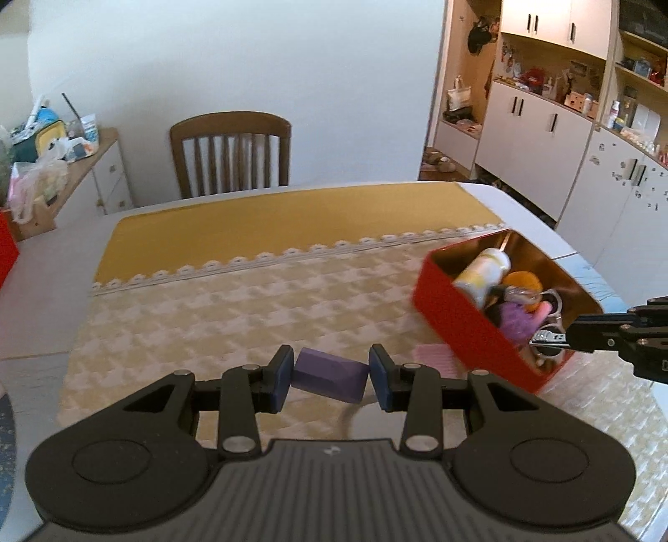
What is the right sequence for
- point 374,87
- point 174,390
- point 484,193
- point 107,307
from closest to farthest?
point 174,390 → point 107,307 → point 484,193 → point 374,87

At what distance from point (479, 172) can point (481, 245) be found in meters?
2.573

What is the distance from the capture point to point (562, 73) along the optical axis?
151.1 cm

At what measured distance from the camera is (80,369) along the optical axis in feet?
0.797

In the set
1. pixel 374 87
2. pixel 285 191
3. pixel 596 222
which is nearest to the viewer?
pixel 285 191

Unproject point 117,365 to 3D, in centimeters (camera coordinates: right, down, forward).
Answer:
(-21.9, 8.9, 25.7)

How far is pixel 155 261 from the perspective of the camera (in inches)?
14.86

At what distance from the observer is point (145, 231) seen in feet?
1.401

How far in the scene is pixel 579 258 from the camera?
0.461m

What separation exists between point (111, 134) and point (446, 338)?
1167 mm

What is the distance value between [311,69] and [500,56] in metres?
1.980

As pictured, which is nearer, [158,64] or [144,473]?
[144,473]

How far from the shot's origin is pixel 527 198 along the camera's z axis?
6.535ft

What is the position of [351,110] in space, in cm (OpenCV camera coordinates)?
(7.9, -66.2, 111.0)

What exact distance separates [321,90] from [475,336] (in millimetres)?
1083

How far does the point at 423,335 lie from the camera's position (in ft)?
1.040

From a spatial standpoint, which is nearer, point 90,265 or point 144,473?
point 144,473

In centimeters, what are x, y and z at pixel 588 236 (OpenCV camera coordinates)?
(169.3, -27.5, 152.2)

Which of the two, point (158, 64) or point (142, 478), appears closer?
point (142, 478)

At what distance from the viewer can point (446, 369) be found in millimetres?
280

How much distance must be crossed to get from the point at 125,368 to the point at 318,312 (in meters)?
0.215

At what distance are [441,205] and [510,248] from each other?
177 millimetres

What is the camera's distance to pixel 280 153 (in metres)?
0.962
